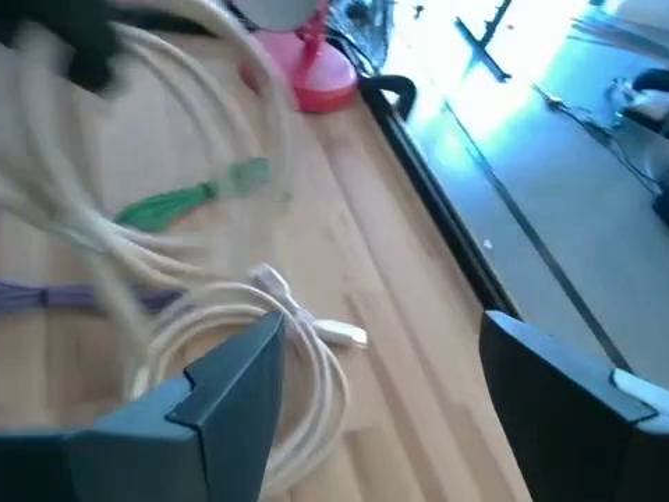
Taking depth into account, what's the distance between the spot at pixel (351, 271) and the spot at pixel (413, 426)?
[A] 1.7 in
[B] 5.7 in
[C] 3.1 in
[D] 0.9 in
B
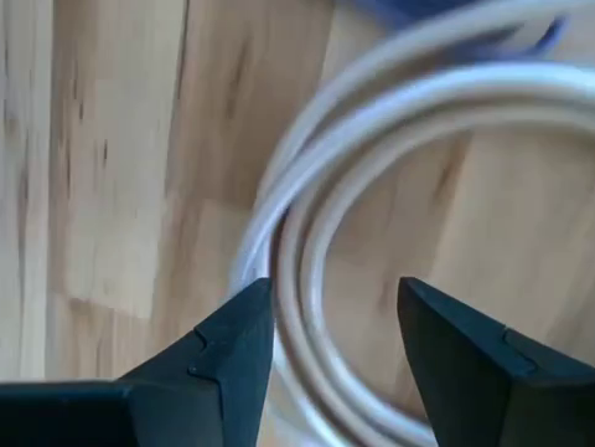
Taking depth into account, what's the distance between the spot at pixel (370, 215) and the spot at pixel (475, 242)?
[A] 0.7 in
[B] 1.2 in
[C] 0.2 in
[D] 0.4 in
B
